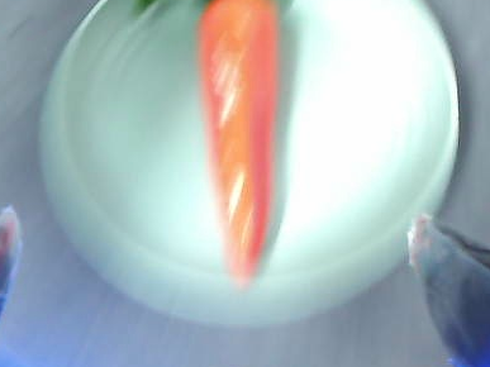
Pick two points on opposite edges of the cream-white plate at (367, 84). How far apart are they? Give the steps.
Actual size ≈ 21.2 cm
Opposite edges: (43, 164), (456, 93)
Size in the image = √((456 - 43)² + (164 - 93)²) = 419 px
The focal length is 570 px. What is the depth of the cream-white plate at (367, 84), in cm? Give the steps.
Distance = focal length × actual size / size in the image = 570 × 21.2 / 419 = 28.8 cm
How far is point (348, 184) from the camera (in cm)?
27.6
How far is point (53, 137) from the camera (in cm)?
31.4
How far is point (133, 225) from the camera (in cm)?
29.0
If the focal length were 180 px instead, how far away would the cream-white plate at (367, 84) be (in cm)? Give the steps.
Distance = focal length × actual size / size in the image = 180 × 21.2 / 419 = 9.1 cm
